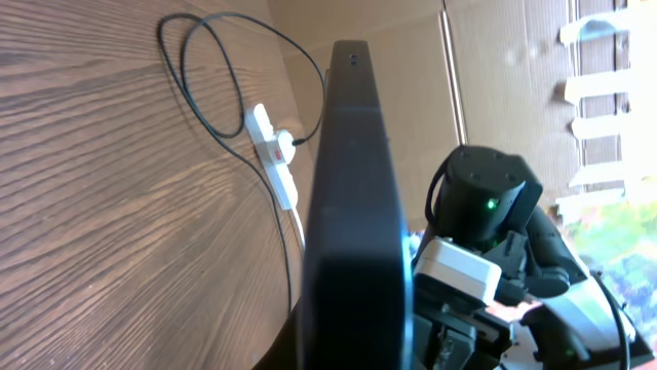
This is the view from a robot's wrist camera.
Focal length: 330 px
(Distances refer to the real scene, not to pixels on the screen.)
So how far is the point at (x=141, y=108) from the point at (x=607, y=91)? Reply in plain English.
The distance is about 105.7cm.
Please tell me the depth of the point at (x=516, y=144) as seen from the camera. Reply in plain English.
Depth: 92.2cm.
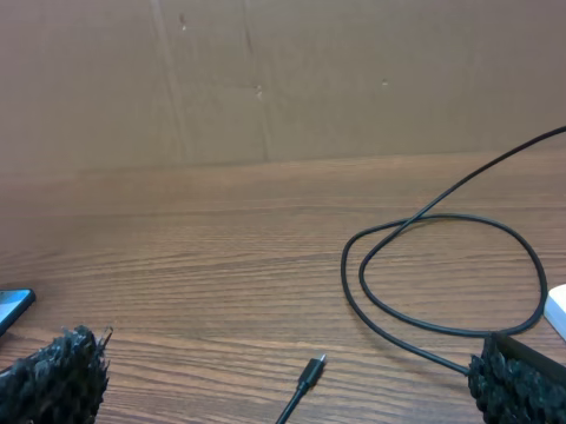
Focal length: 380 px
So how far is the point at (x=314, y=226) from the point at (x=329, y=216)? Reply in plain English.
The distance is about 2.8cm.
Please tell me the depth of the point at (x=314, y=226) as seen from the camera. Reply in plain English.
Depth: 46.2cm.
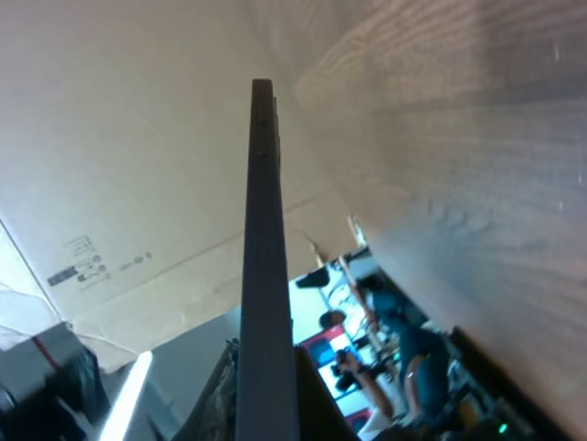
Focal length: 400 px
So how far is the point at (x=561, y=70) from the point at (x=217, y=292)? Reply in plain English.
The distance is about 81.9cm.
Please tell me the depth of the point at (x=570, y=257) as seen from the camera. Reply in plain English.
Depth: 20.4cm.
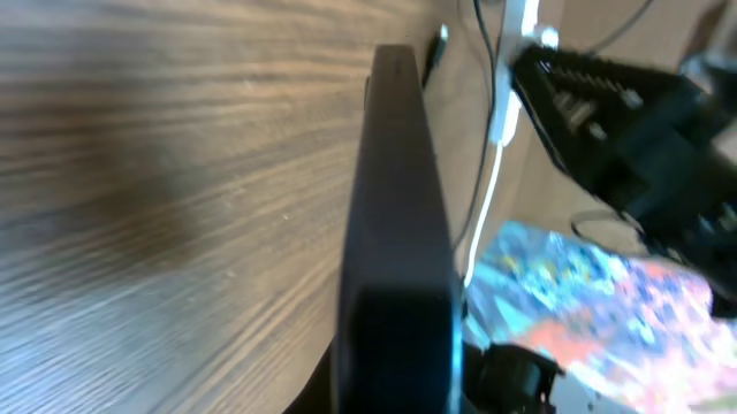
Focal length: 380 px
So how far is the point at (x=667, y=46) from the point at (x=116, y=109)? Reply in plain English.
The distance is about 87.5cm.
Please tell me the depth of the point at (x=521, y=336) as seen from the camera. Reply in plain English.
Depth: 103.9cm.
